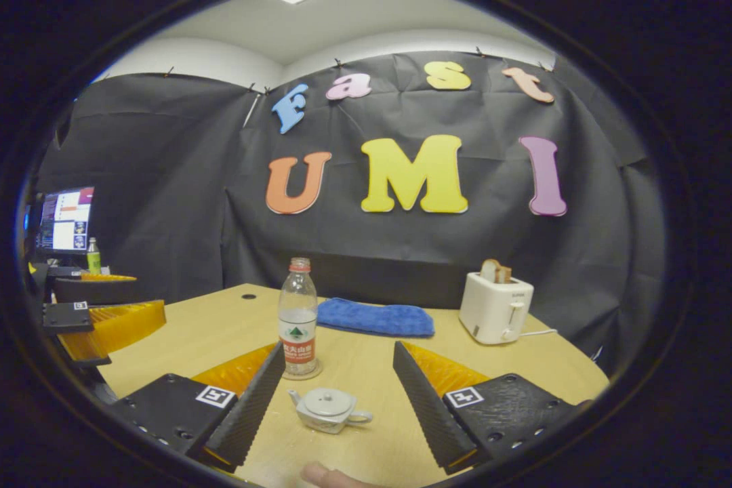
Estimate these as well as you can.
The true width of the bottle located at (299, 299) is 5.7 cm.
Seen from the camera, of the bottle located at (299, 299) and the blue towel the further one is the blue towel.
The teapot lies at roughly 20.4 cm from the camera.
